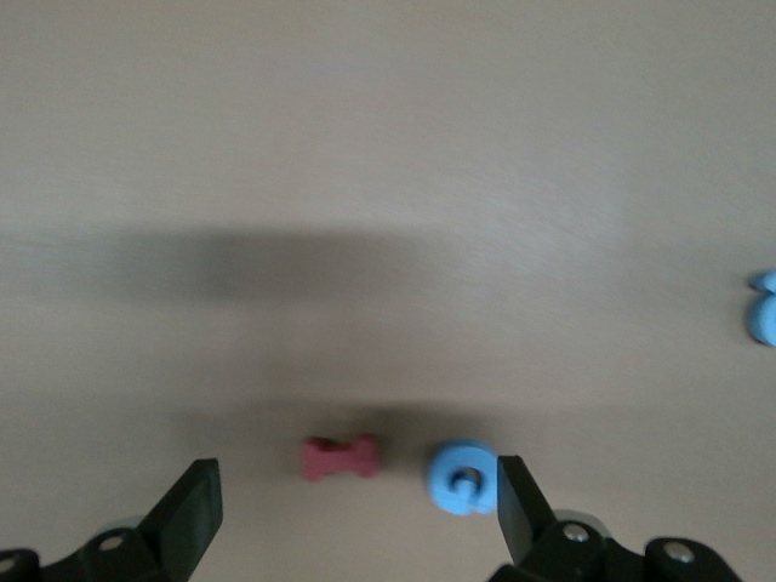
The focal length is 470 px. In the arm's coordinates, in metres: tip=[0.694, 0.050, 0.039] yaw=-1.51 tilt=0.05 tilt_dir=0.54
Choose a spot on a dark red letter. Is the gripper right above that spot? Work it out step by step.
Dark red letter: pixel (341, 456)
Spot straight below the gripper: (367, 419)
Error right in the image ≈ -0.011 m
Error up in the image ≈ -0.013 m
Image right, in the arm's axes = (cos(yaw), sin(yaw)) = (cos(-1.51), sin(-1.51)) = (0.061, -0.998)
Image up, in the arm's axes = (-sin(yaw), cos(yaw)) = (0.998, 0.061)
Move = error right × image right + error up × image up = -0.011 × (0.061, -0.998) + (-0.013) × (0.998, 0.061) = (-0.014, 0.010) m
Goal = tip + move = (0.694, 0.050) + (-0.014, 0.010) = (0.680, 0.060) m
Distance to move = √((-0.014)² + 0.010²) = 0.017 m
Lined up (within 0.02 m)? 0.017 < 0.02, so yes
